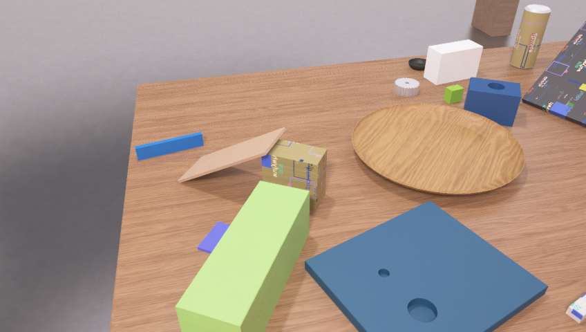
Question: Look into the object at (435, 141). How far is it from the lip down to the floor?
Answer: 18 mm

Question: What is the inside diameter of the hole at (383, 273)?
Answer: 13 mm

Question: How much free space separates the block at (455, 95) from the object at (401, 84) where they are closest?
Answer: 53 mm

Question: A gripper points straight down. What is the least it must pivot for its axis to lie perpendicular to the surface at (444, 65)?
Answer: 90°

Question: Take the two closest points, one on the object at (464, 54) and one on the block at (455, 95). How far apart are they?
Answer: 61 mm

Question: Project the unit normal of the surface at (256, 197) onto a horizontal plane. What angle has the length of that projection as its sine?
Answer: 0°

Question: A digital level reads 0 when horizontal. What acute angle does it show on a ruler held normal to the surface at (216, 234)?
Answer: 90°

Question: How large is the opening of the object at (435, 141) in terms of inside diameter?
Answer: 274 mm

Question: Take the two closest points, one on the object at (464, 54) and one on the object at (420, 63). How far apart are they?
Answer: 24 mm

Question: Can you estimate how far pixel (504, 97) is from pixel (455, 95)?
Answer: 113 mm

